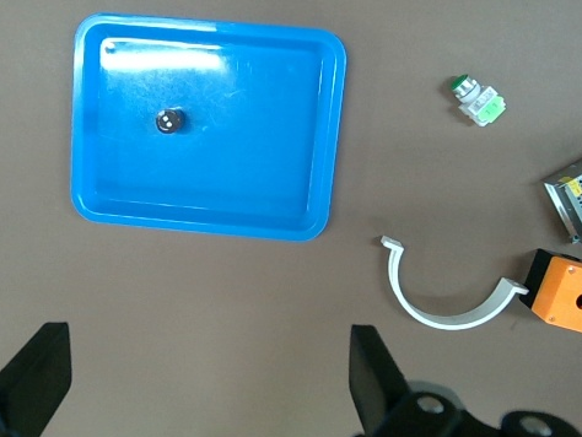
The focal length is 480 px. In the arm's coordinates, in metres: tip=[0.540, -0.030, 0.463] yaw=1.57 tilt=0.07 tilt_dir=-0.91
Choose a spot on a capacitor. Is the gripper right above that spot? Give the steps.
Capacitor: at (168, 120)
Going straight down, the gripper lands at: (251, 173)
Error right in the picture ≈ -0.098 m
Error up in the picture ≈ 0.071 m
Picture right, in the arm's axes = (cos(yaw), sin(yaw)) = (cos(1.57), sin(1.57)) = (0.001, 1.000)
Picture up, in the arm's axes = (-sin(yaw), cos(yaw)) = (-1.000, 0.001)
Move = error right × picture right + error up × picture up = -0.098 × (0.001, 1.000) + 0.071 × (-1.000, 0.001) = (-0.071, -0.098) m
New position = tip + move = (0.540, -0.030) + (-0.071, -0.098) = (0.469, -0.128) m
Distance to move = √((-0.071)² + (-0.098)²) = 0.121 m
Lined up (within 0.02 m)? 0.121 ≥ 0.02, so no
